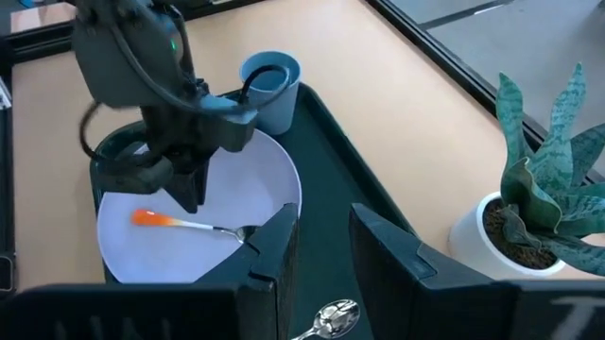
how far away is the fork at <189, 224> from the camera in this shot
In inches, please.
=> 15.8 inches
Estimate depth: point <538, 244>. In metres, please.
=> 0.273 metres
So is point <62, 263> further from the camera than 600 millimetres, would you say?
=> no
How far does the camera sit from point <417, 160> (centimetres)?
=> 47.5 centimetres
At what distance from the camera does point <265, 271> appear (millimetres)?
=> 61 millimetres
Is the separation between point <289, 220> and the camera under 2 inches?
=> no
